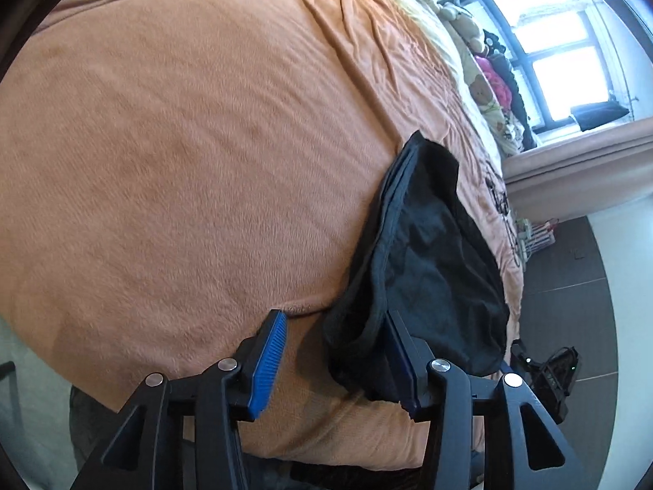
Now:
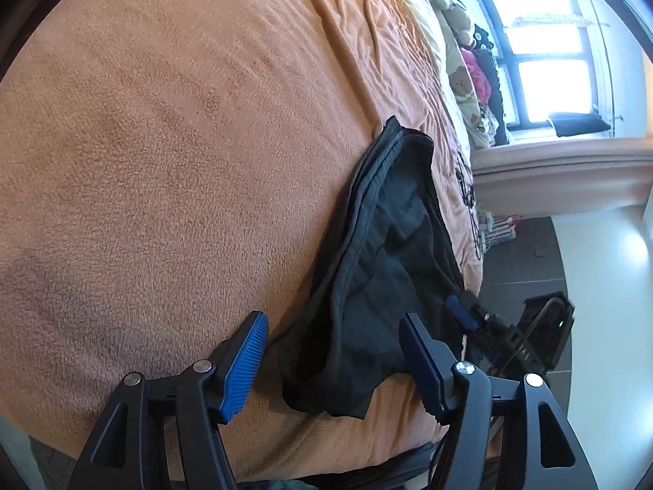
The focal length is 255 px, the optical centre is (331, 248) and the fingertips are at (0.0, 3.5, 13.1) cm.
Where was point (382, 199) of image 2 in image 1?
[407, 204]
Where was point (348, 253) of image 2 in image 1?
[379, 247]
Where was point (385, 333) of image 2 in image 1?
[422, 325]
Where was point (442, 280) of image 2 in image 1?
[475, 281]
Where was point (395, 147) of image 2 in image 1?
[413, 158]
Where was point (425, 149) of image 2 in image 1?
[447, 159]
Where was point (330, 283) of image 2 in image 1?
[366, 270]
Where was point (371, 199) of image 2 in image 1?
[397, 203]
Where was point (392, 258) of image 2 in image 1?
[424, 259]
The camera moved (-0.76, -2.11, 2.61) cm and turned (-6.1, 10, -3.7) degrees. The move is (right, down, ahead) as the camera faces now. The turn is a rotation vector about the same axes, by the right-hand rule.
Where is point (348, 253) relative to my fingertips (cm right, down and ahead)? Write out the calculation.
Match in image 1: (379, 247)
Lens distortion: small
Without the rotation = (379, 247) rotated by (6.1, -10, 3.7) degrees = (335, 222)
Disparity in y = 222 − 253 = -31 px
Pixels from centre = 222 − 248 = -26 px
Depth = (focal length × move down − pixels from centre × move ahead) / disparity = (255 × (-2.11) − (-26) × 2.61) / (-31) = (-538.05 − (-67.86)) / (-31) = -470.19 / (-31) = 15.2 cm
Right of the camera = (x − centre x) × depth / focal length = (348 − 331) × 15.2 / 255 = 1.0 cm
Down from the camera = (y − centre y) × depth / focal length = (253 − 248) × 15.2 / 255 = 0.3 cm
Offset = (right, down, depth) − fingertips = (1.0, 0.3, 15.2) − (0.0, 3.5, 13.1) = (1.0, -3.2, 2.1) cm
Between the fingers? no
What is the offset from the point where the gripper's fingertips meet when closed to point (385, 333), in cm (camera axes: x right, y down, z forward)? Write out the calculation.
Match in image 1: (422, 325)
Lens distortion: small
Without the rotation = (422, 325) rotated by (6.1, -10, 3.7) degrees = (369, 297)
Disparity in y = 297 − 333 = -36 px
Pixels from centre = 297 − 248 = 49 px
Depth = (focal length × move down − pixels from centre × move ahead) / disparity = (255 × (-2.11) − 49 × 2.61) / (-36) = (-538.05 − 127.89) / (-36) = -665.94 / (-36) = 18.5 cm
Right of the camera ≈ 4.1 cm
Down from the camera ≈ 6.6 cm
Offset = (right, down, depth) − fingertips = (4.1, 6.6, 18.5) − (0.0, 3.5, 13.1) = (4.1, 3.1, 5.4) cm
Between the fingers? no
